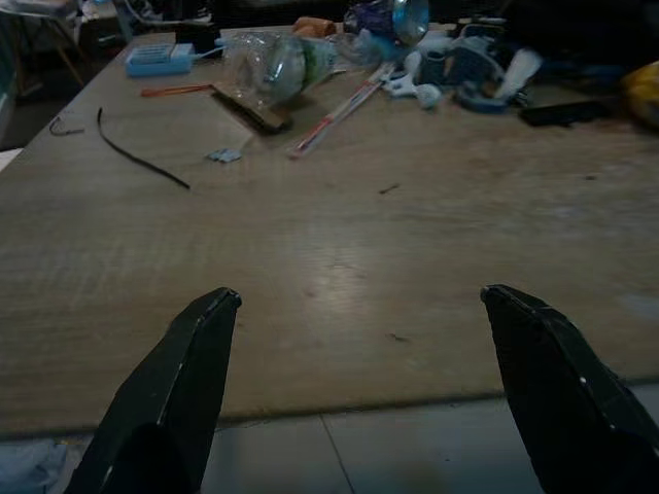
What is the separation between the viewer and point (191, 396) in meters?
0.075

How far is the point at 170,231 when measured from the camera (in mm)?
296

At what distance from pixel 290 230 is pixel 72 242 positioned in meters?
0.151

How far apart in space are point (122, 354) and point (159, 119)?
324 millimetres

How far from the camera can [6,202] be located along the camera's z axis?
336mm

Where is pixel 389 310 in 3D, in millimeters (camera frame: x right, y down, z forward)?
(30, 34, 229)

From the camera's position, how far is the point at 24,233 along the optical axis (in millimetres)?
300

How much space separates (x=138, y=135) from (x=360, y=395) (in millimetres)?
367

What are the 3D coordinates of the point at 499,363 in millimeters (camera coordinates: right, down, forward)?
(39, 27, 100)

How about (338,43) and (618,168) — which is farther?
(338,43)

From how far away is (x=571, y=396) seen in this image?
7.3cm

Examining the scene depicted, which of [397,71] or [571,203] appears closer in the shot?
[571,203]

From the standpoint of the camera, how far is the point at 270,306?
9.25 inches

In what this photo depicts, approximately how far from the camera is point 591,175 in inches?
12.99

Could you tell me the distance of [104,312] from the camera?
9.35 inches

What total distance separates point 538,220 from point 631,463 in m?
0.249

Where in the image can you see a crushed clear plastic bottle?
(277,63)

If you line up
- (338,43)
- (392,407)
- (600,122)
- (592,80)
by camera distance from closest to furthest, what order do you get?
(392,407) < (600,122) < (592,80) < (338,43)
